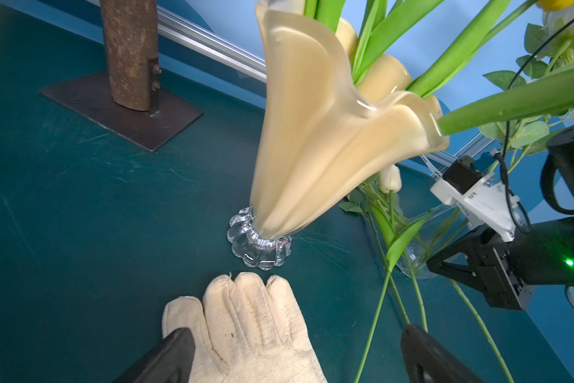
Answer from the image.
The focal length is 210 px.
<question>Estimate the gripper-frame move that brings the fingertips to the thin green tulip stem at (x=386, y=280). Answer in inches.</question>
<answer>right: 5.5 / down: 6.6 / forward: 7.6</answer>
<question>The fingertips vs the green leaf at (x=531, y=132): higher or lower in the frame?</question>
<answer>lower</answer>
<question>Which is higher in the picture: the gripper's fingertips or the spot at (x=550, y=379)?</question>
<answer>the gripper's fingertips</answer>
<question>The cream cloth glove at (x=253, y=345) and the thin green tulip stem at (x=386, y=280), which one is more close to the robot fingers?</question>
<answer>cream cloth glove</answer>
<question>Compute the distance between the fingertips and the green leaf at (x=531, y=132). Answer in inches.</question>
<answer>15.0</answer>
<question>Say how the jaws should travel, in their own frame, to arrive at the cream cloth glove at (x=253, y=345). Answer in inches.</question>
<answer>left: 1.8 / down: 4.6 / forward: 2.5</answer>
